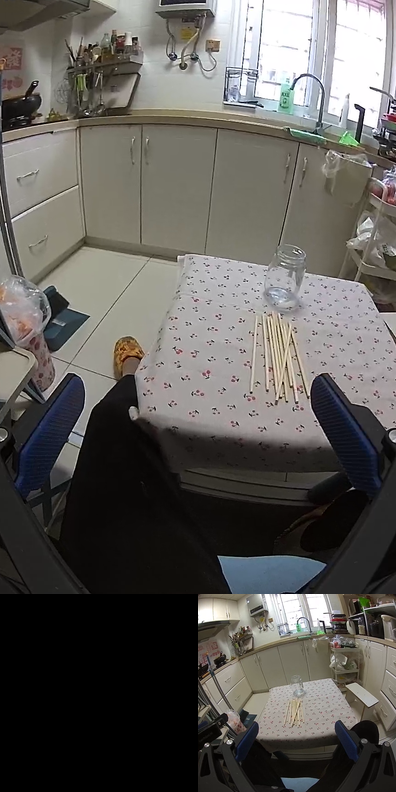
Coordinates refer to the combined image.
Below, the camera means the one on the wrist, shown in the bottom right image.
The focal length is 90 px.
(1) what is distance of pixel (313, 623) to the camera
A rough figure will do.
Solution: 1458 mm
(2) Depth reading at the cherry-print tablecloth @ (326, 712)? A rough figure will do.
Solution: 465 mm
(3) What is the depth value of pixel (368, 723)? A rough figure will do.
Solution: 272 mm
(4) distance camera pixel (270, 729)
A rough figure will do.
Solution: 441 mm
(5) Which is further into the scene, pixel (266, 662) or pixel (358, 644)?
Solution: pixel (266, 662)
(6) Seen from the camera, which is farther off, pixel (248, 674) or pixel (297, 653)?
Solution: pixel (248, 674)
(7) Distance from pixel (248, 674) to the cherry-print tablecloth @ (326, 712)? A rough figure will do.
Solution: 1544 mm
